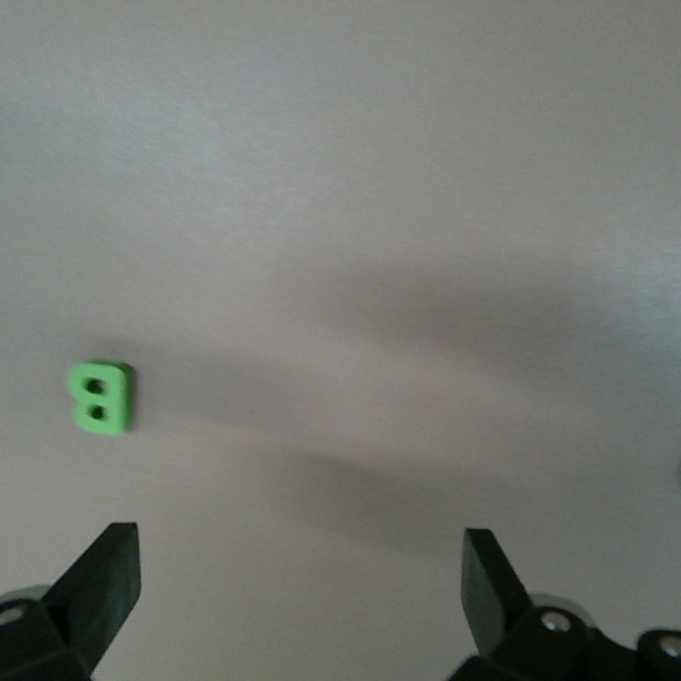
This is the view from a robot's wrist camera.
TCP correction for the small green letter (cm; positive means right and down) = -9.4, -3.8
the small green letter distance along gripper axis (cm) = 8.1
